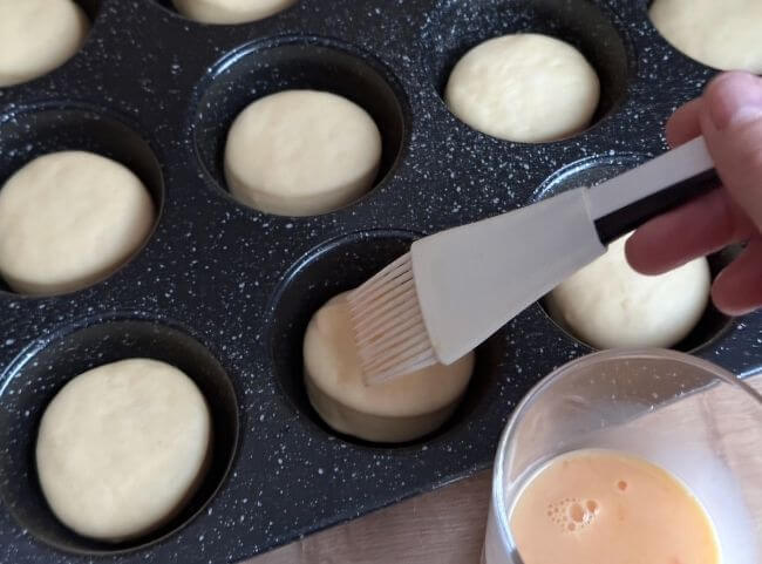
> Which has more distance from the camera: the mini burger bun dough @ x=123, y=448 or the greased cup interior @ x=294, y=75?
the greased cup interior
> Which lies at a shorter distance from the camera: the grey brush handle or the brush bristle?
the grey brush handle
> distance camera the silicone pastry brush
roughly 356 millimetres
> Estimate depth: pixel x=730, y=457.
roughly 379 millimetres
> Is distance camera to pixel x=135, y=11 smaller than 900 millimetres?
yes
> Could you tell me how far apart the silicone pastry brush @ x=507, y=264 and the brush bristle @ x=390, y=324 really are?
roughly 55 millimetres
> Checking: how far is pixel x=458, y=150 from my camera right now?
roughly 458 millimetres
